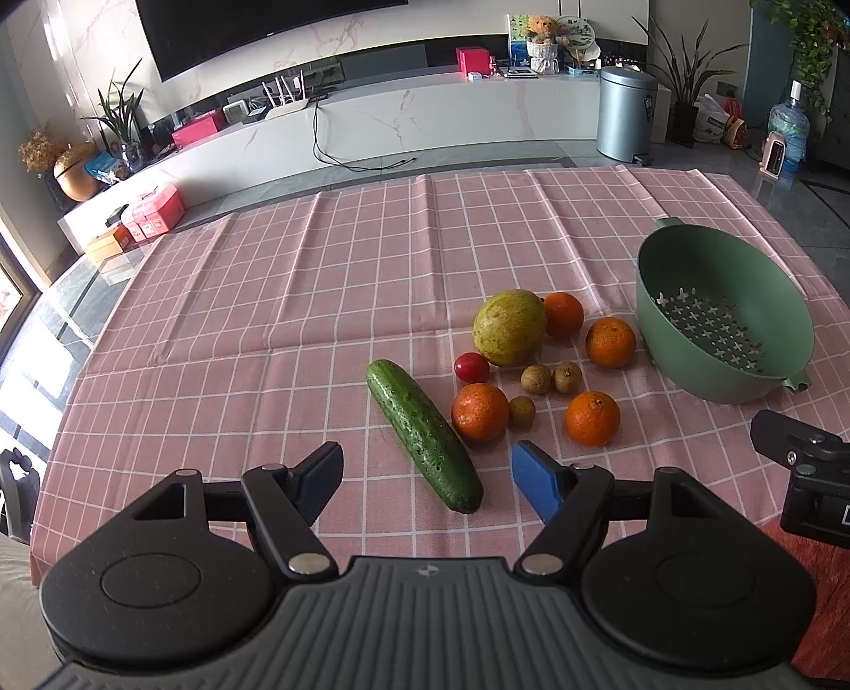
**Question:** Estimate the offset from the camera to the empty green colander in millimetres, expressed along x right, y down, z forward.
**Answer:** (318, -26, 333)

**Question:** Could you estimate the x, y, z coordinates of the green-yellow mango relative to the camera? I'd like them in millimetres, and the axes are x right, y down, z forward.
**Answer:** (64, -21, 304)

**Question:** Determine the 3D coordinates of the cucumber in the camera frame, defined as x right, y down, z forward, and express them in millimetres.
**Answer:** (-2, 56, 277)

